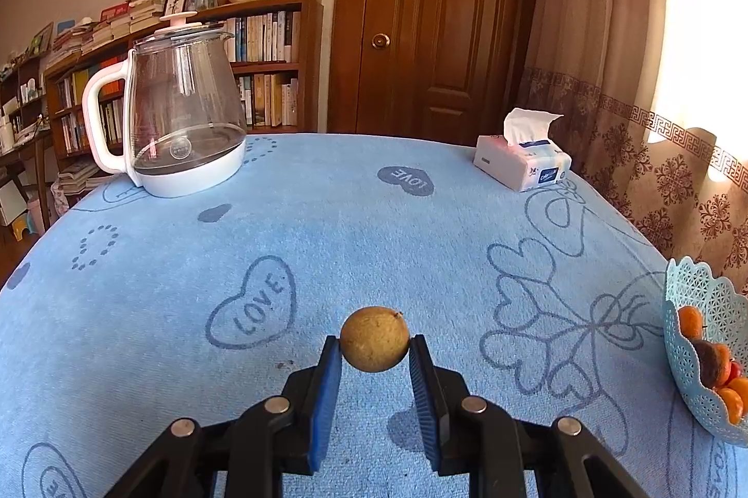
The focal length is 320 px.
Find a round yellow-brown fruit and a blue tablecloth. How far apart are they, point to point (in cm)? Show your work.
Round yellow-brown fruit: at (375, 338), depth ≈ 11.0 cm
Blue tablecloth: at (327, 233), depth ≈ 26.0 cm
Difference in the image plane ≈ 6.5 cm
Depth difference = 26.0 - 11.0 = 15.0 cm
Straight-line distance = sqrt(difference in the image plane^2 + depth difference^2) = sqrt(6.5^2 + 15.0^2) = 16.3 cm
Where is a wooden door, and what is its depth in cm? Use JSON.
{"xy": [430, 27], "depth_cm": 101.7}
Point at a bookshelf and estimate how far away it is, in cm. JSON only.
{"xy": [270, 78], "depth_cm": 99.5}
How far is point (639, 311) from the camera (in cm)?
22.0
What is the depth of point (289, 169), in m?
0.353
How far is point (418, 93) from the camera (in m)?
1.197
